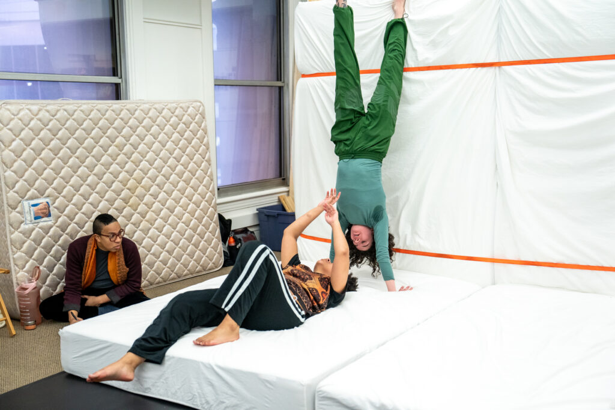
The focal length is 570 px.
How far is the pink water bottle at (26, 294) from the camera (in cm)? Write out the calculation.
Edge pixels: (33, 267), (34, 328)
Actual size: about 34.0 cm
Apparent size = sqrt((34 - 33)^2 + (328 - 267)^2) = 61 px
Distance = focal length * actual size / apparent size = 570 * 34.0 / 61 = 317.7 cm
